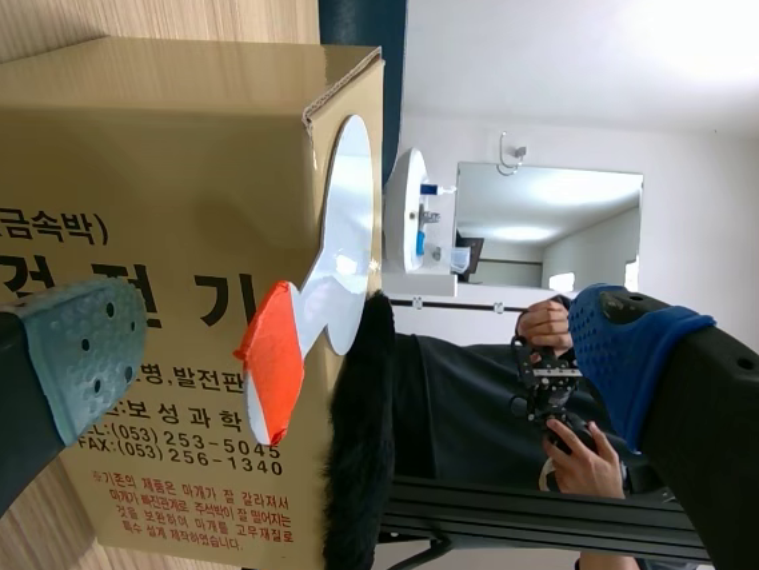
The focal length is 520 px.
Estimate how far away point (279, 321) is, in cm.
9.7
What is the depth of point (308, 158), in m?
0.11
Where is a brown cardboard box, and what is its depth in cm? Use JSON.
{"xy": [171, 158], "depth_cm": 11.7}
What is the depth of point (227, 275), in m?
0.13
